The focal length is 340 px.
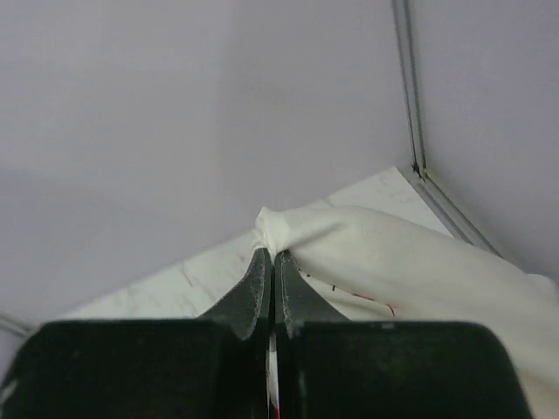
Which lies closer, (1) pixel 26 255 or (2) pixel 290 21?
(2) pixel 290 21

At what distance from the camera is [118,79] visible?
1.998 feet

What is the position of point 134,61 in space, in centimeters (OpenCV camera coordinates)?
(-25.2, -26.1, 59.4)

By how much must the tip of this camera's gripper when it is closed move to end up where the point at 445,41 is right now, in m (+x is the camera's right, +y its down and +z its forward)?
(0.273, -0.294, 0.397)

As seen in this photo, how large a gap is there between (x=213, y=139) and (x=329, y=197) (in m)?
0.336

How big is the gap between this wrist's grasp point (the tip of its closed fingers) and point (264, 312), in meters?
0.067

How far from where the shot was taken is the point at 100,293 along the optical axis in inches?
37.51

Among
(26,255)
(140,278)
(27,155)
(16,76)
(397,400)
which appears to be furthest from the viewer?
(140,278)

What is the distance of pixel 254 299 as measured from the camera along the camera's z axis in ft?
0.297

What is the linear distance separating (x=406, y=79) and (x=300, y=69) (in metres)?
0.229

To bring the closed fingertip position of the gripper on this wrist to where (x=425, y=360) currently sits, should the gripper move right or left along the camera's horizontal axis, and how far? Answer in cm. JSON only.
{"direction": "right", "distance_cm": 1.6}

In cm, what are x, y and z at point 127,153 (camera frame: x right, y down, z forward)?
(-31.1, -11.9, 70.4)

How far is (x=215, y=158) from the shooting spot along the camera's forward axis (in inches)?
29.68

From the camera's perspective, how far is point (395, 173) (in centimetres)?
85.5

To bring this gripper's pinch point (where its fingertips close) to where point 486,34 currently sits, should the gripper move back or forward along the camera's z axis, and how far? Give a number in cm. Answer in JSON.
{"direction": "forward", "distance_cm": 30.5}

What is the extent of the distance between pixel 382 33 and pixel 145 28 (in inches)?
16.93

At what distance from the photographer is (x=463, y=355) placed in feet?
0.105

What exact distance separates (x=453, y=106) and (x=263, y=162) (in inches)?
15.76

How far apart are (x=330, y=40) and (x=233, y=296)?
65.4cm

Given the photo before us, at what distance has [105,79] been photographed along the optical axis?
1.978ft

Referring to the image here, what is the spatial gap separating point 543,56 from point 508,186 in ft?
0.744

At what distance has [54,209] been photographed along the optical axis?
0.752m

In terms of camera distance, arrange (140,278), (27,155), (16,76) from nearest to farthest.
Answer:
(16,76) → (27,155) → (140,278)

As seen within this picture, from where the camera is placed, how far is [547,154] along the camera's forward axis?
440 millimetres

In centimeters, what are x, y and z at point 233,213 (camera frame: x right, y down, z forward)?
(-11.2, 0.8, 86.5)

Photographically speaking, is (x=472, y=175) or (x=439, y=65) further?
(x=472, y=175)

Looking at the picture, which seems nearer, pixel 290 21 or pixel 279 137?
pixel 290 21
